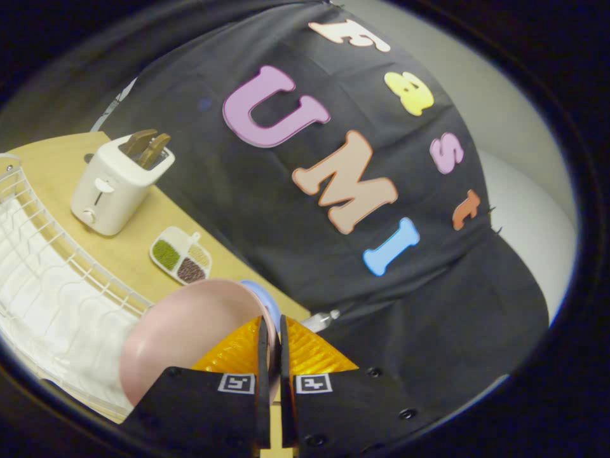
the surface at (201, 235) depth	57.5 cm
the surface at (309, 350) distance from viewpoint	9.4 cm
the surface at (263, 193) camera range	68.4 cm
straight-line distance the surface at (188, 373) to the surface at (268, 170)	67.4 cm
